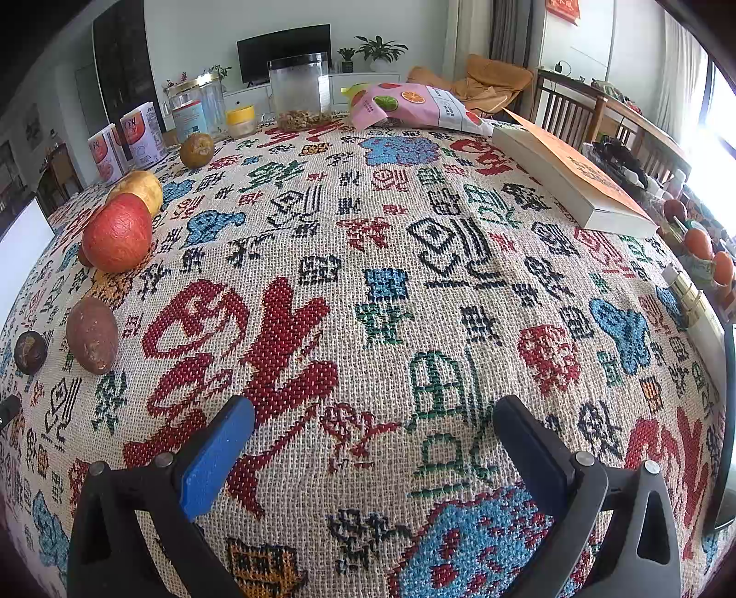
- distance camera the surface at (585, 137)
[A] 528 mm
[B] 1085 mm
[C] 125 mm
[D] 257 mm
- B
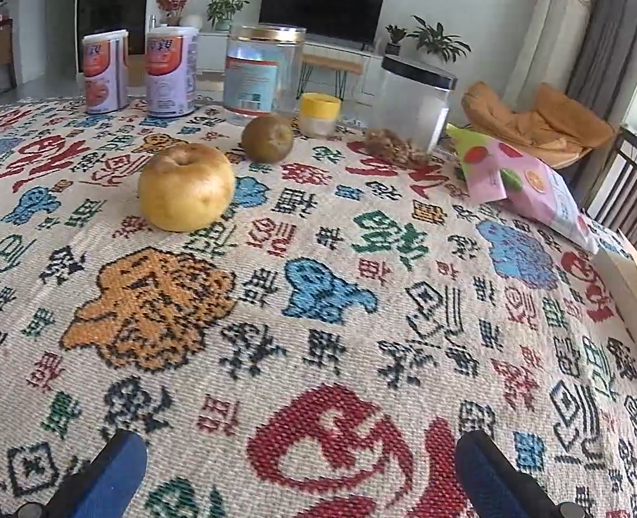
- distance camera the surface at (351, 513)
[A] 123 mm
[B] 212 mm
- A
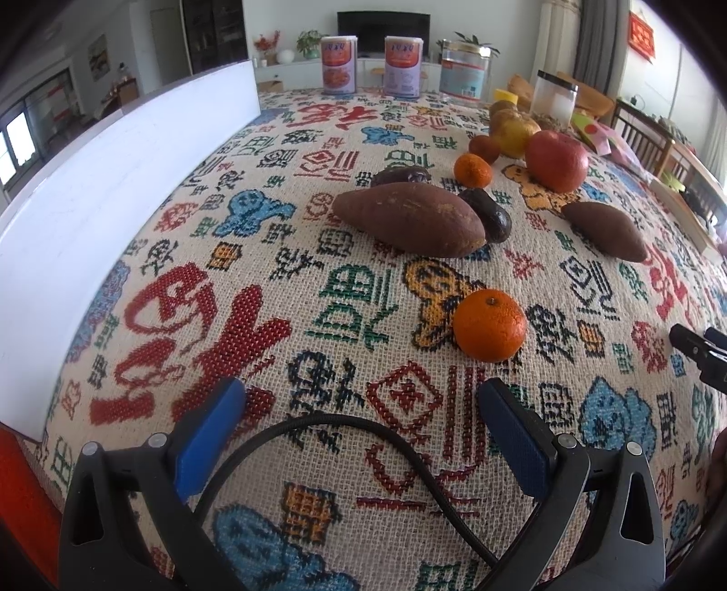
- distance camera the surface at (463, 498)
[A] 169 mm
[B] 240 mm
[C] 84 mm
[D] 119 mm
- C
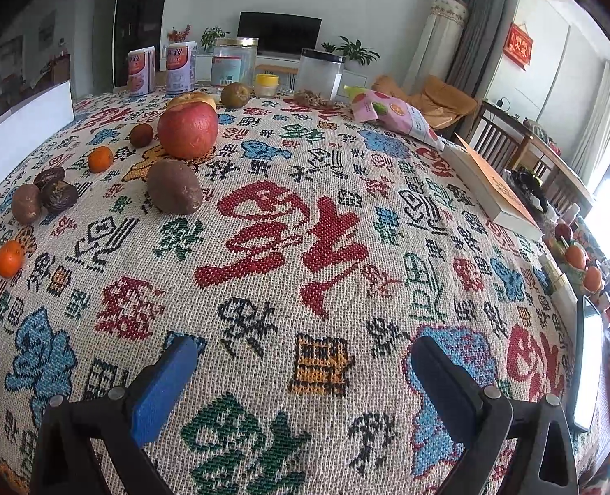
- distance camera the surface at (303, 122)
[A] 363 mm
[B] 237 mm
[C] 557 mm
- A
